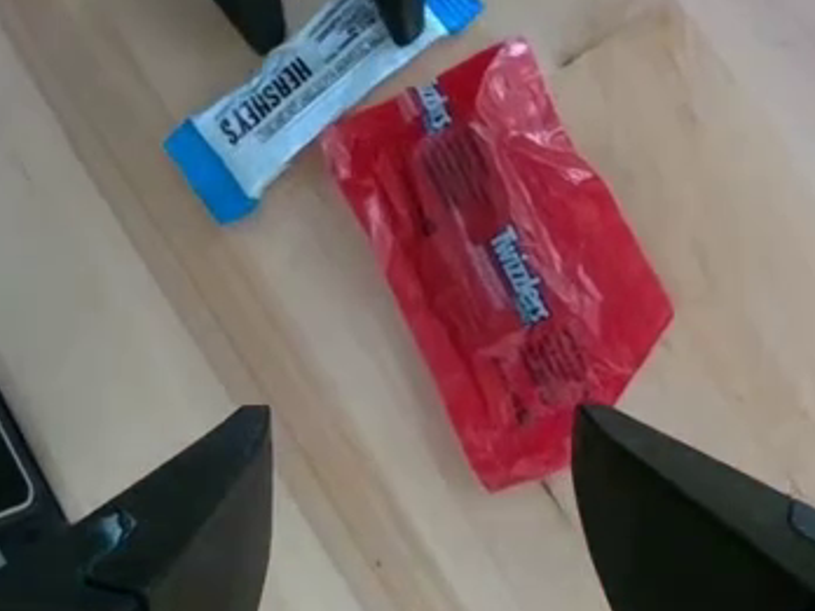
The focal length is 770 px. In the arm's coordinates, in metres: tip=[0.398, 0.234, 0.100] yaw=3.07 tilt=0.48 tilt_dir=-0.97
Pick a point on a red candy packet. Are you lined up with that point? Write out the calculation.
Red candy packet: at (528, 289)
Going straight down, the gripper lands at: (526, 392)
Offset right in the picture ≈ 0.001 m
Offset up in the picture ≈ 0.026 m
Picture right, in the arm's axes = (cos(yaw), sin(yaw)) = (cos(3.07), sin(3.07)) = (-0.997, 0.072)
Picture up, in the arm's axes = (-sin(yaw), cos(yaw)) = (-0.072, -0.997)
Move = offset right × picture right + offset up × picture up = 0.001 × (-0.997, 0.072) + 0.026 × (-0.072, -0.997) = (-0.003, -0.026) m
Goal = tip + move = (0.398, 0.234) + (-0.003, -0.026) = (0.395, 0.208) m
Distance to move = √((-0.003)² + (-0.026)²) = 0.026 m
Lined up (within 0.02 m)? 0.026 ≥ 0.02, so no
